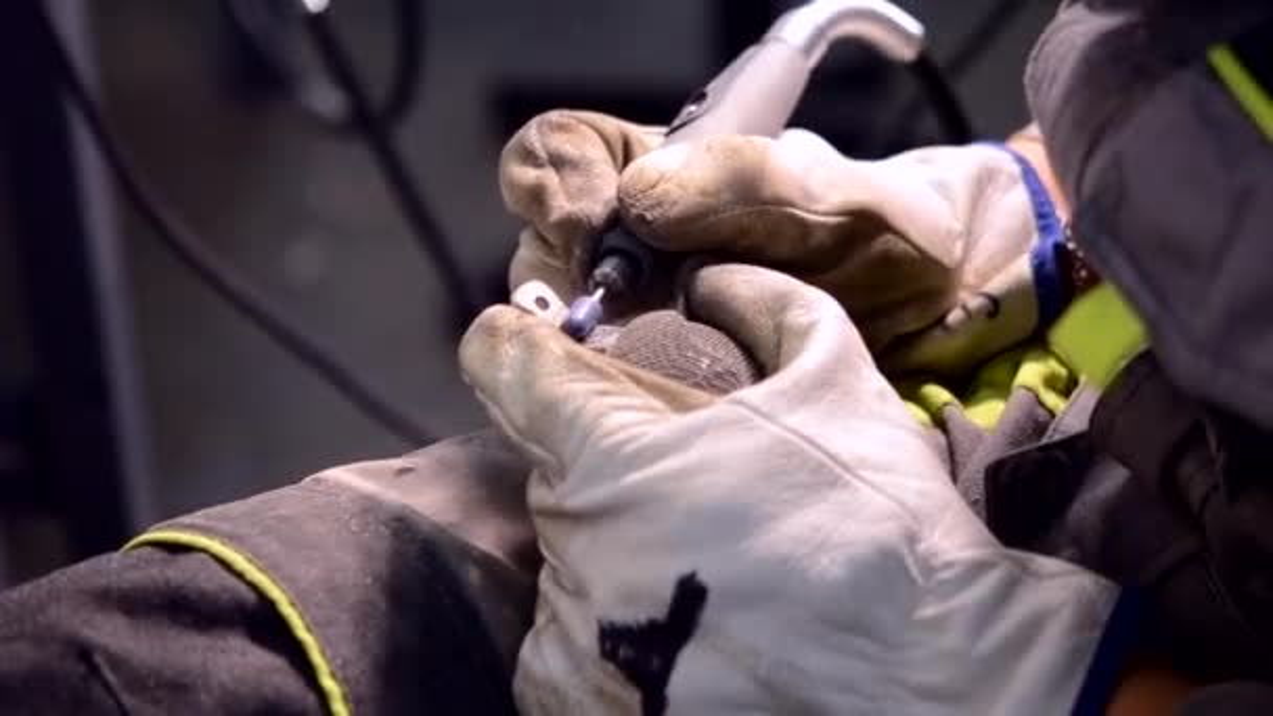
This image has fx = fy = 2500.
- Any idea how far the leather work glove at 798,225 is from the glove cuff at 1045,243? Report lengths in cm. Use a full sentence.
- In the real scene, the leather work glove at 798,225 and the glove cuff at 1045,243 are separated by 11.4 cm, point to point.
